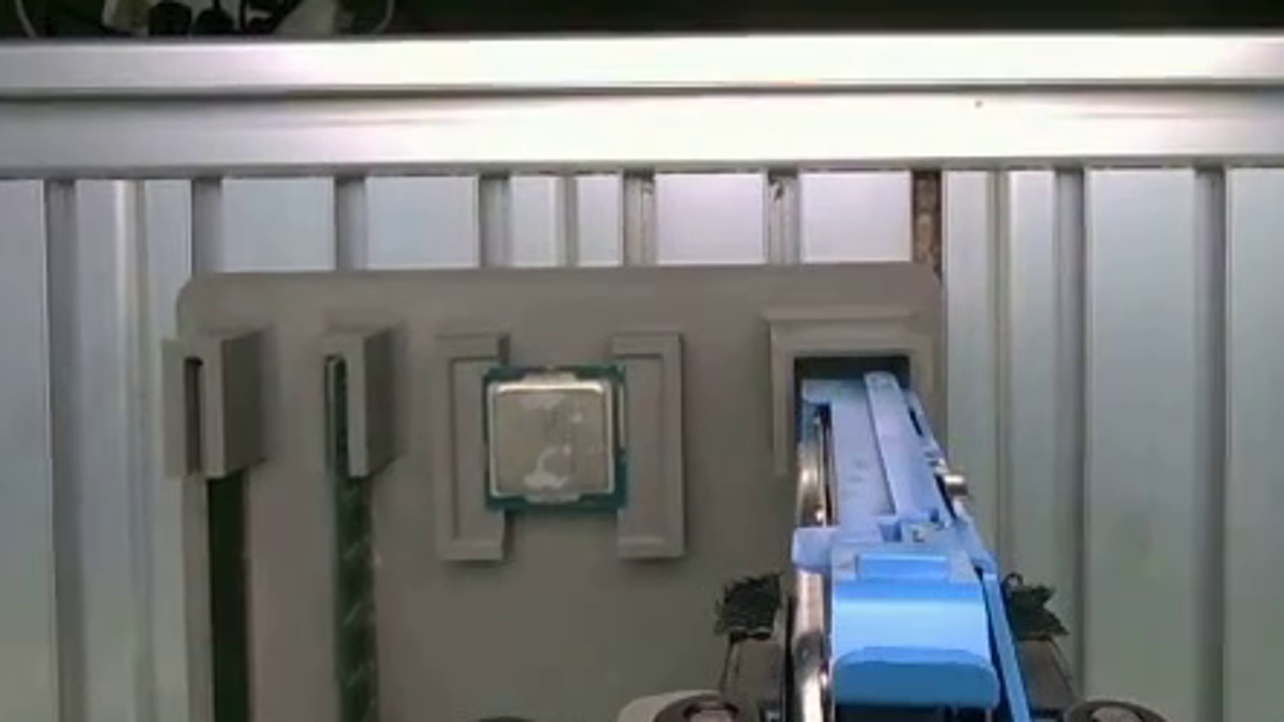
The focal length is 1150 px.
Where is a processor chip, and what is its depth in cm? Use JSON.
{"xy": [552, 418], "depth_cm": 29.6}
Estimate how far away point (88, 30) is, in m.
1.13
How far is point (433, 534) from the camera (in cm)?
30.5
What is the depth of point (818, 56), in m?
0.32
